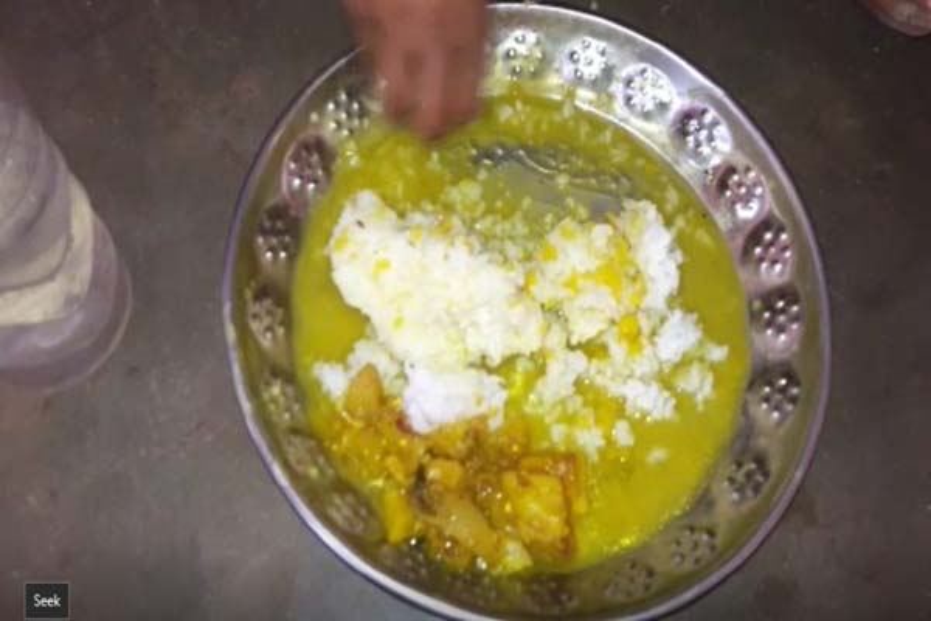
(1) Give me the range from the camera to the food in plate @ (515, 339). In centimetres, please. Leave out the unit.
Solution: 74.6
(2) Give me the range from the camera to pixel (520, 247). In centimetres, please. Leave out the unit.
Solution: 77.4
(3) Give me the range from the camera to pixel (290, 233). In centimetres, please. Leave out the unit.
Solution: 76.3
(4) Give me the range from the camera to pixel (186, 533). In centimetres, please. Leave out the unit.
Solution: 74.9
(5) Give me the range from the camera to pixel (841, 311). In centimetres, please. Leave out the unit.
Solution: 80.7
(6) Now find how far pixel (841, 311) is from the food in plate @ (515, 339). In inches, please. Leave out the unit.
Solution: 6.0
